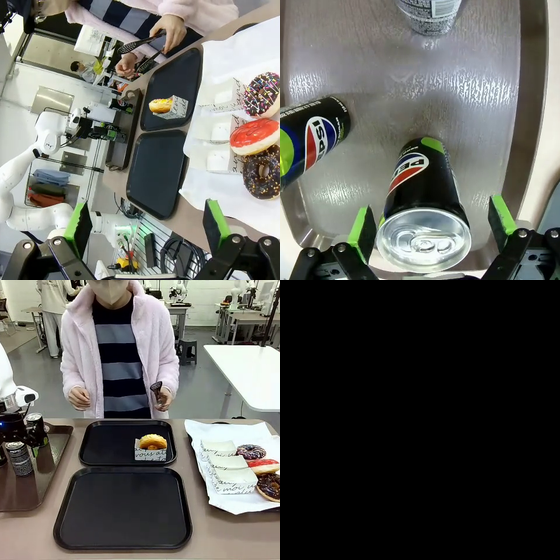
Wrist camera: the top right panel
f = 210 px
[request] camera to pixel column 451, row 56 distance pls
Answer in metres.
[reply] 0.182
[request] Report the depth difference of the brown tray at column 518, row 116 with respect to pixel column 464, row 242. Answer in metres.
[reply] 0.089
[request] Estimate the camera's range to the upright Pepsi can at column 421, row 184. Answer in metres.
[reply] 0.122
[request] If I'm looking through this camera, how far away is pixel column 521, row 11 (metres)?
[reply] 0.163
